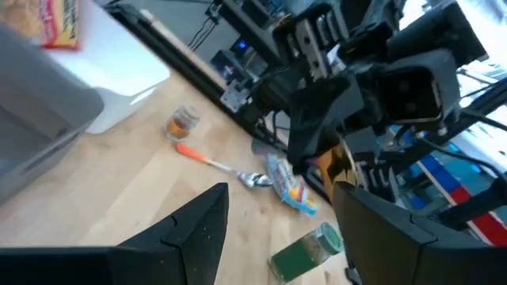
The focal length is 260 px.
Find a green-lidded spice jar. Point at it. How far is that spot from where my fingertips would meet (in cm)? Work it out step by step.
Where the fingertips would meet: at (279, 189), depth ~ 11.0 cm
Green-lidded spice jar: at (305, 254), depth ~ 35.6 cm
Forward = object depth - fingertip depth = 35.6 - 11.0 = 24.6 cm
Right of the fingertips ~ 5.9 cm
Down from the fingertips ~ 13.3 cm
Distance = sqrt(forward**2 + right**2 + down**2) = sqrt(24.6**2 + 5.9**2 + 13.3**2) = 28.6 cm
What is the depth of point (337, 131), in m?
0.217
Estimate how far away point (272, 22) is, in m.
0.972
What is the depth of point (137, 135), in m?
0.373
